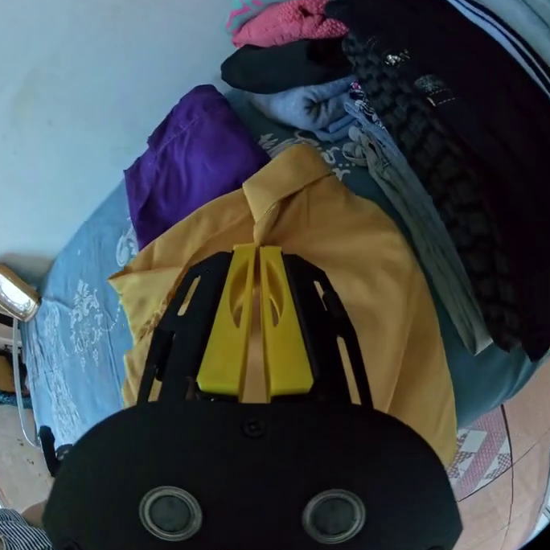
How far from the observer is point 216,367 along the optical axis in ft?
0.213

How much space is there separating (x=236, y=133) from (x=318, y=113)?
0.153 metres

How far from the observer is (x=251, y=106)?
0.472 m

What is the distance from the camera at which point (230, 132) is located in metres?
0.357

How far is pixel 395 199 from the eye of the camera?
0.288 meters

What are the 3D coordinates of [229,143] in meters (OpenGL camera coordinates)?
(-0.078, 0.231, -0.350)

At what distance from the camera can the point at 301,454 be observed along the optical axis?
44 millimetres

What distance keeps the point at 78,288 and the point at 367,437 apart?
38.99 inches

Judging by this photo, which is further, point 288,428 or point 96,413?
point 96,413

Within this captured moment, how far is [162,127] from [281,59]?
0.354 metres

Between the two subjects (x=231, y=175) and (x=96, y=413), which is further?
(x=96, y=413)

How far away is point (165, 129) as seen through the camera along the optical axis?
448 millimetres

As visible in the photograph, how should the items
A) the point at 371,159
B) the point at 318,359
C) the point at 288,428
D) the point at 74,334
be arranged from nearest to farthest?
the point at 288,428 < the point at 318,359 < the point at 371,159 < the point at 74,334

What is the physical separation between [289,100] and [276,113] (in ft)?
0.192

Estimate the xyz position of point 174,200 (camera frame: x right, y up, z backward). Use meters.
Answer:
(-0.192, 0.141, -0.390)

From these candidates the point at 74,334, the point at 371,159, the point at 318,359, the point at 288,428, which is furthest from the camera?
the point at 74,334

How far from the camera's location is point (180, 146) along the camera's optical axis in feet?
1.313

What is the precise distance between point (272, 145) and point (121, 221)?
22.30 inches

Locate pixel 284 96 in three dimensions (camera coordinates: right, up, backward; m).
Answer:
(0.025, 0.335, -0.346)

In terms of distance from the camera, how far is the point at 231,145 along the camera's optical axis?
34.7 cm

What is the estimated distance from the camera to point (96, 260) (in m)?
0.649

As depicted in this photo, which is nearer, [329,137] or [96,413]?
[329,137]

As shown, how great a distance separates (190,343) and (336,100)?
43.1 cm
